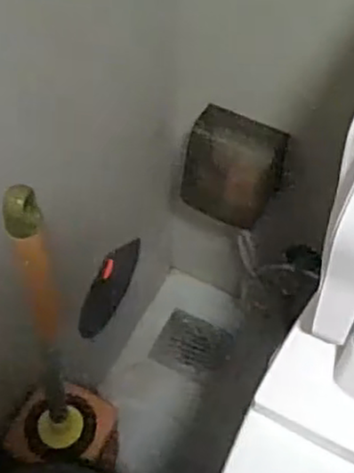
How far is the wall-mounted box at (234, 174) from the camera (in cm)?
84.4
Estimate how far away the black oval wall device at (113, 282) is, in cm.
91.9
